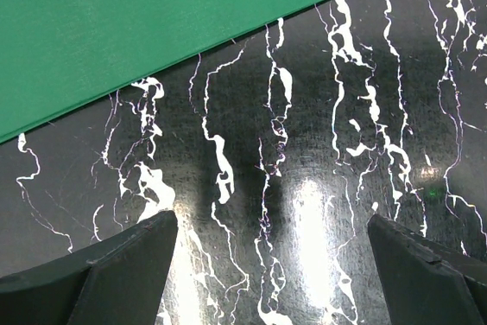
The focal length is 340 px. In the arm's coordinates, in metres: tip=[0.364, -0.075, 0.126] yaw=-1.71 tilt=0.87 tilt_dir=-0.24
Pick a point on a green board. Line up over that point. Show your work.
Green board: pixel (87, 31)
Where the gripper would land: (255, 204)
Offset right in the image ≈ -0.123 m
Offset up in the image ≈ 0.124 m
Image right, in the arm's axes = (cos(yaw), sin(yaw)) = (cos(-1.71), sin(-1.71)) = (-0.139, -0.990)
Image up, in the arm's axes = (-sin(yaw), cos(yaw)) = (0.990, -0.139)
Move = offset right × image right + offset up × image up = -0.123 × (-0.139, -0.990) + 0.124 × (0.990, -0.139) = (0.140, 0.105) m
Goal = tip + move = (0.364, -0.075) + (0.140, 0.105) = (0.504, 0.030) m
Distance to move = √(0.140² + 0.105²) = 0.175 m
Already lined up (within 0.02 m)? 0.175 ≥ 0.02, so no
